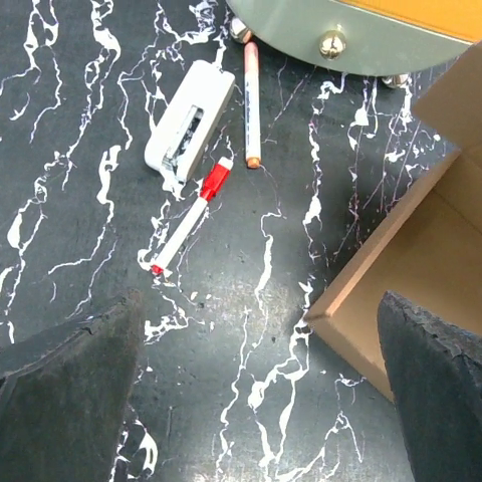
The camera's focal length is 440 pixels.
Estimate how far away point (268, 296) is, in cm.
35.9
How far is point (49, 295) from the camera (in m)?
0.327
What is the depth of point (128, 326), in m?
0.132
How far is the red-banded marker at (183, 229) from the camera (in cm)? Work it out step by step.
Actual size ~ 11.3 cm
Endpoints: (156, 274), (228, 158)
Apparent size = sqrt((228 - 156)**2 + (274 - 158)**2) = 137 px
Distance = focal length * actual size / apparent size = 440 * 11.3 / 137 = 36.3 cm
